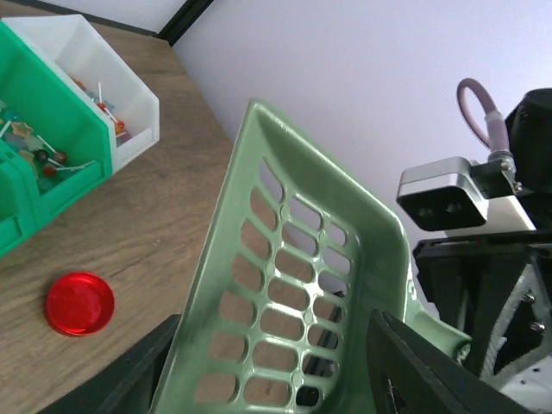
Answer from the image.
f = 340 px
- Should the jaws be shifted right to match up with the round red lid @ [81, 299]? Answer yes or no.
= No
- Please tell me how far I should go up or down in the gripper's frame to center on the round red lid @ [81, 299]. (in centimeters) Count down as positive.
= 15.8
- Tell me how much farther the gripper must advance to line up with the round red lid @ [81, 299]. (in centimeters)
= 20.3
